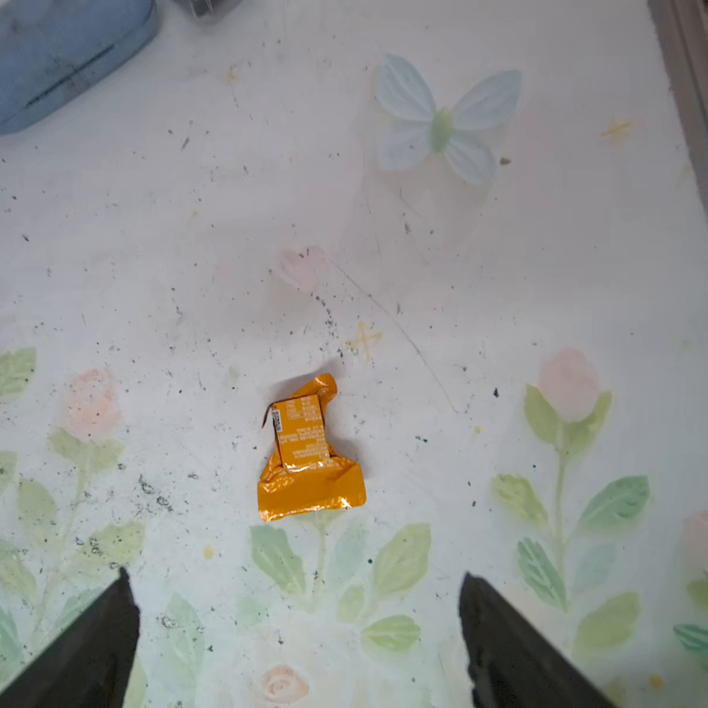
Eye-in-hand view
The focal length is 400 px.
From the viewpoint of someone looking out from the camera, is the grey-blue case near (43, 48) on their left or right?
left
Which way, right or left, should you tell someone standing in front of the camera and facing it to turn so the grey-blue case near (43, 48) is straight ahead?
right
